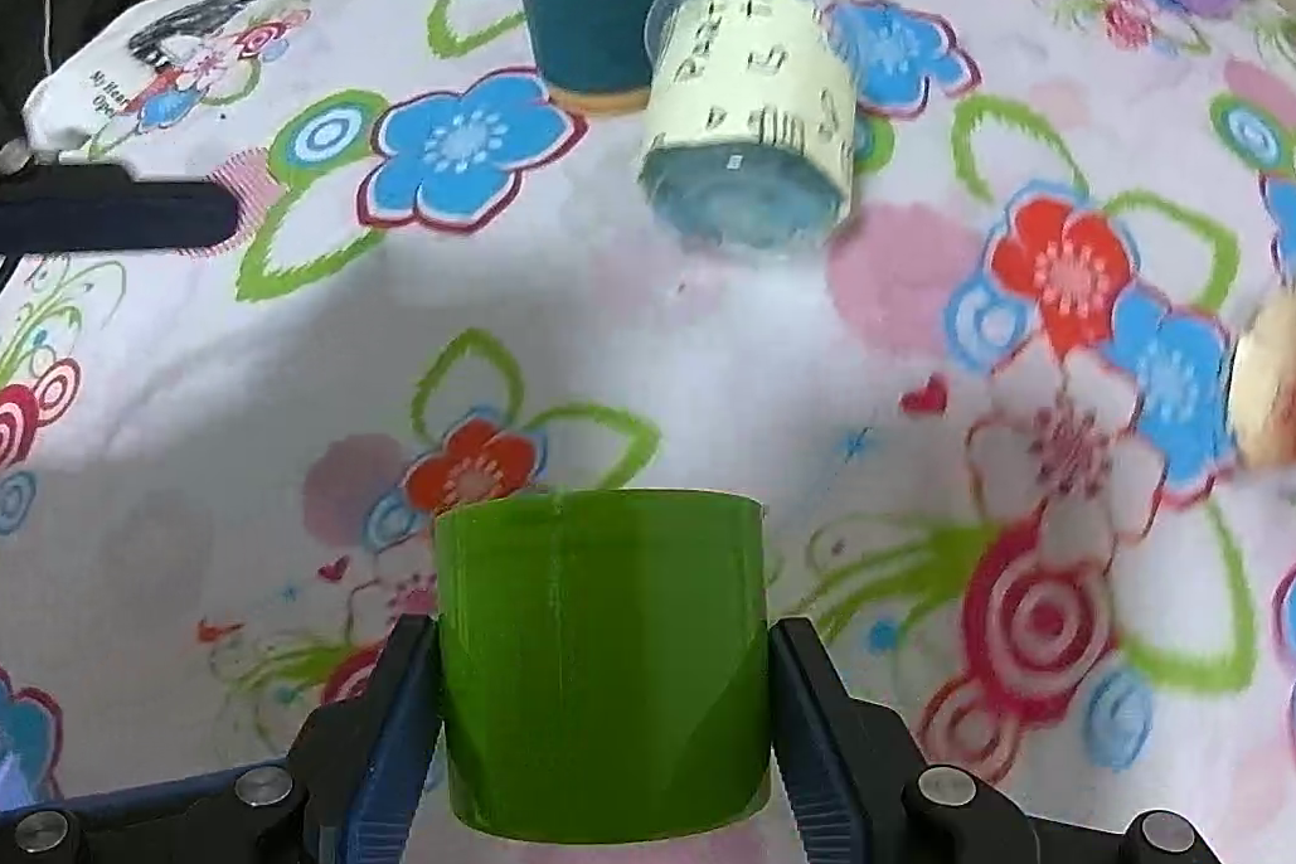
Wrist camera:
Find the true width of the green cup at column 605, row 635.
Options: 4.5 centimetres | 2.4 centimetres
4.5 centimetres

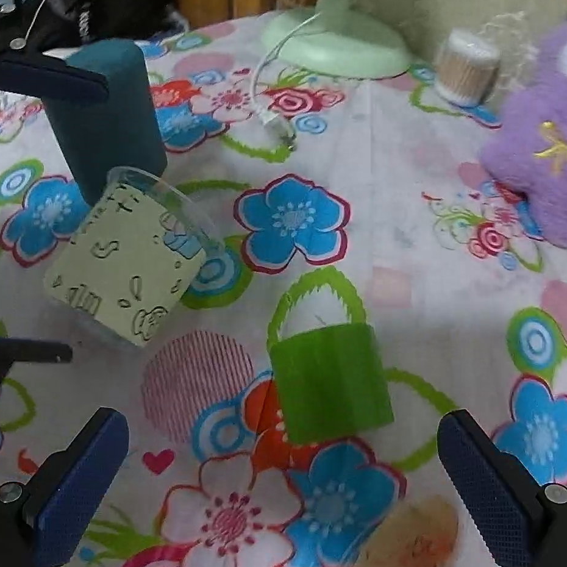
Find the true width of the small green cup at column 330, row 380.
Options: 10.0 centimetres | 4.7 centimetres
4.7 centimetres

